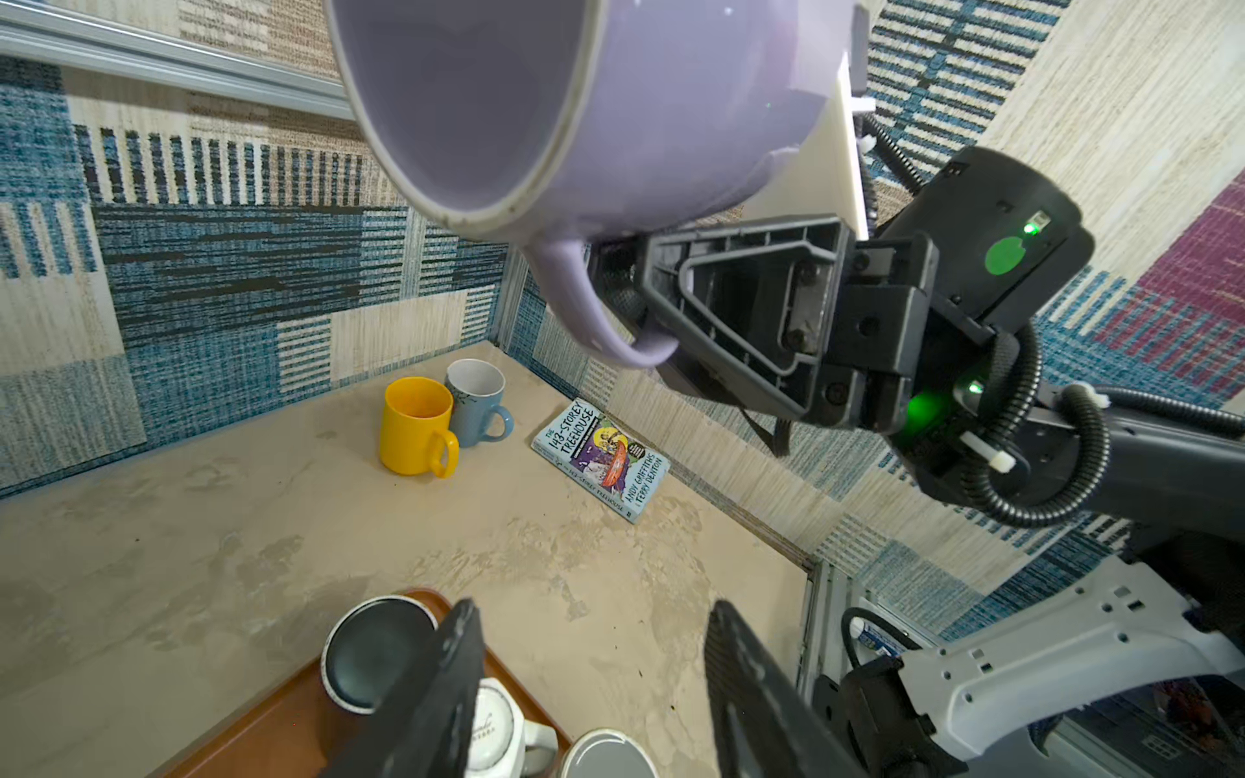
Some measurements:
Using a heat-style depth colormap where near is light and far is dark, would the lavender mug @ [559, 125] or the grey mug @ [482, 379] be the lighter patch? Answer the grey mug @ [482, 379] or the lavender mug @ [559, 125].
Answer: The lavender mug
If the photo were rotated 90 degrees clockwise, which would be further left: the lavender mug @ [559, 125] or the book?
Answer: The book
Suppose a sound pulse were emitted from the camera. Which would it hit later, the lavender mug @ [559, 125] or the book?
Answer: The book
